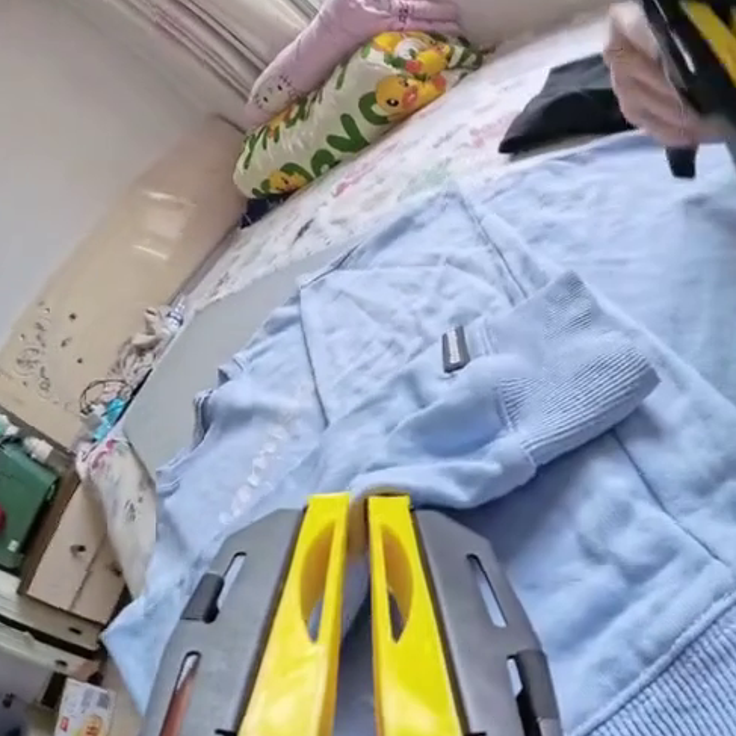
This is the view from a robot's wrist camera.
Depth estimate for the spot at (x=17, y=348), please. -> 212.7 cm.
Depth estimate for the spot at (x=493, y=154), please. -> 71.4 cm.
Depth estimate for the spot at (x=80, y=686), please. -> 139.0 cm.
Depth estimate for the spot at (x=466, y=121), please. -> 100.8 cm.
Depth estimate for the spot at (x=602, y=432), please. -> 22.4 cm.
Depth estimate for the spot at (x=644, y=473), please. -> 19.0 cm.
